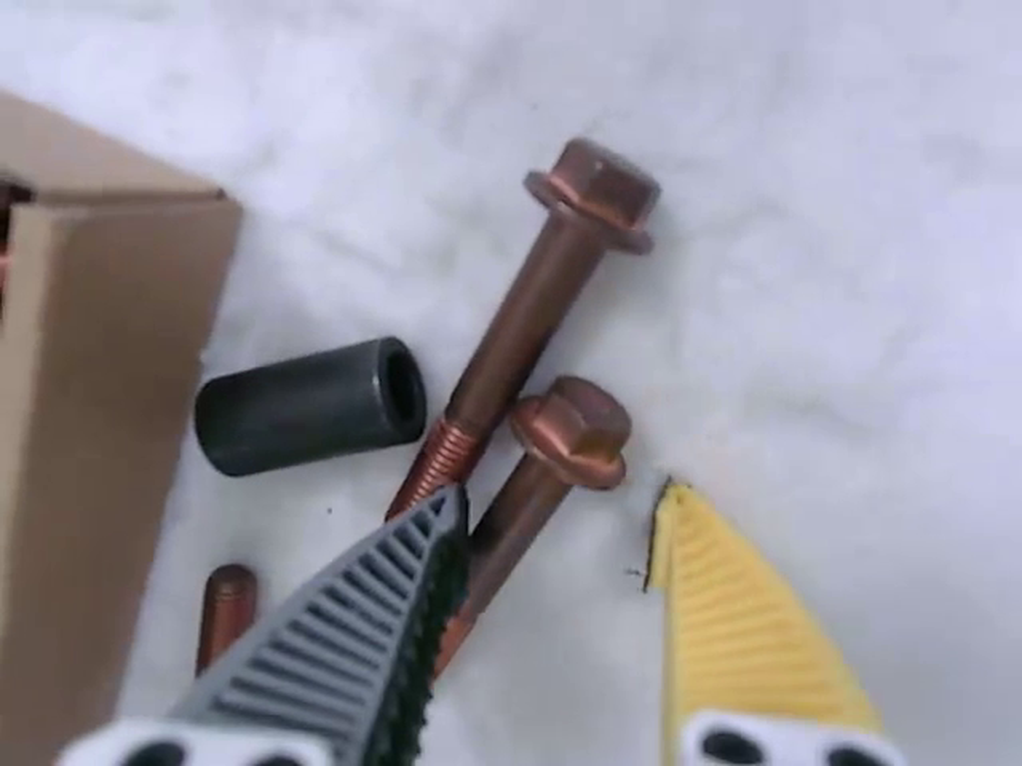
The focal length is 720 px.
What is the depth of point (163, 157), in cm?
12.9
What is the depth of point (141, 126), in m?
0.128
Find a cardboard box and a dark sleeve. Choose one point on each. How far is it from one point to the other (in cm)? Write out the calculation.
Cardboard box: pixel (80, 401), depth ≈ 10.7 cm
Dark sleeve: pixel (305, 407), depth ≈ 12.1 cm
Difference in the image plane ≈ 2.9 cm
Depth difference = 12.1 − 10.7 = 1.4 cm
Straight-line distance = √(difference in the image plane² + depth difference²) = √(2.9² + 1.4²) = 3.2 cm
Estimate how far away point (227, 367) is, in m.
0.138
